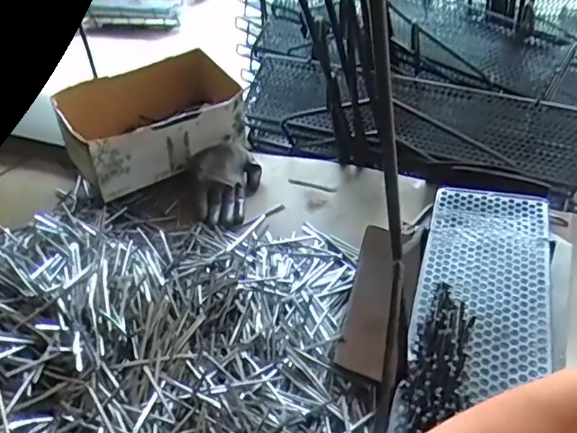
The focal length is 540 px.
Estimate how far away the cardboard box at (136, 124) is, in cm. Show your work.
Endpoints: (68, 154), (239, 85)
Actual size ≈ 31.8 cm
Size in the image = √((239 − 68)² + (154 − 85)²) = 184 px
Distance from the camera = focal length × actual size ÷ size in the image = 540 × 31.8 ÷ 184 = 93.3 cm
